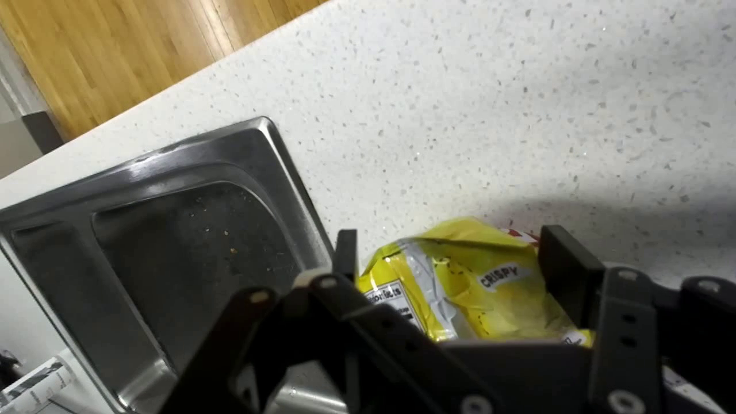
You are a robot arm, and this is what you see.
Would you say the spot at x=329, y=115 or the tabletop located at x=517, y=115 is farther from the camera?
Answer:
The spot at x=329, y=115, it's more distant.
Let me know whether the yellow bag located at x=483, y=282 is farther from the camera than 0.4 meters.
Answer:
No.
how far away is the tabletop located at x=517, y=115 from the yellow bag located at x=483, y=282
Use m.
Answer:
Roughly 0.078 meters in a straight line.
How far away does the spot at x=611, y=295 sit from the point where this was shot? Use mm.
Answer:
The depth is 108 millimeters.
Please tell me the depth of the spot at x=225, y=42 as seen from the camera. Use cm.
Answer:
Roughly 131.7 centimeters.
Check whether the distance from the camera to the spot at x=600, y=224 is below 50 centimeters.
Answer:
Yes.
